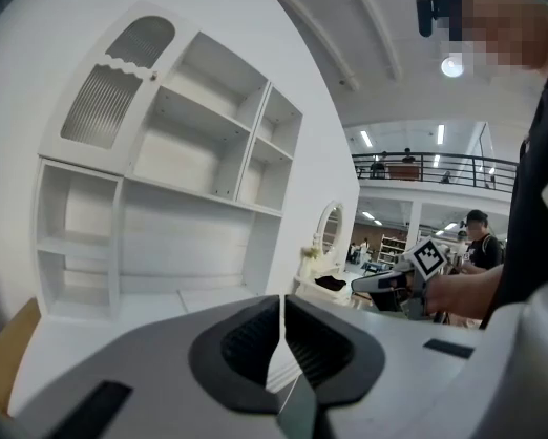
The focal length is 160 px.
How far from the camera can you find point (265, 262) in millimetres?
865

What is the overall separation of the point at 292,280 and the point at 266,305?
1.413m

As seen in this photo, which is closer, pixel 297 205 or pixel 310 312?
pixel 310 312

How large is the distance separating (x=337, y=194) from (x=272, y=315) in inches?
73.76

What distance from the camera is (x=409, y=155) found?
346.6cm

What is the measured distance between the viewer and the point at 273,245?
0.838 m

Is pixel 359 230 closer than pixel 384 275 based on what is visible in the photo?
No

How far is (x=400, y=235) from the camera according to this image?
16.467ft

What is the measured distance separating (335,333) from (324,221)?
1.561 metres

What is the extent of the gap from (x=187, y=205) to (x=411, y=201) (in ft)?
14.287

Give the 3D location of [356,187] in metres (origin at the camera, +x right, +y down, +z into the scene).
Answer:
(1.247, -0.489, 2.212)

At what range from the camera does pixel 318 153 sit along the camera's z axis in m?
1.381

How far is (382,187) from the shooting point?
3.579 metres

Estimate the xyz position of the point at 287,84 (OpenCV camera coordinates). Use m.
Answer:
(0.091, -1.011, 0.973)

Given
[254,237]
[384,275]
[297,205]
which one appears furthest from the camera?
[297,205]

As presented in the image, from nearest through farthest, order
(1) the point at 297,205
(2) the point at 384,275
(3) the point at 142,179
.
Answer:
1. (2) the point at 384,275
2. (3) the point at 142,179
3. (1) the point at 297,205

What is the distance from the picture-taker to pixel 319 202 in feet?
4.943

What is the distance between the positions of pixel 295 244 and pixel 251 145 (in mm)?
924

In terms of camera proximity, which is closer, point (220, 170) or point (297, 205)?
point (220, 170)

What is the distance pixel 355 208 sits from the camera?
7.453ft

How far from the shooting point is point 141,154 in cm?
53.6

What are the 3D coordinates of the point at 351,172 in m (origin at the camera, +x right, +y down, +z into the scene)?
(1.057, -0.645, 1.998)

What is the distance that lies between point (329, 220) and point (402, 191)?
2.930 metres
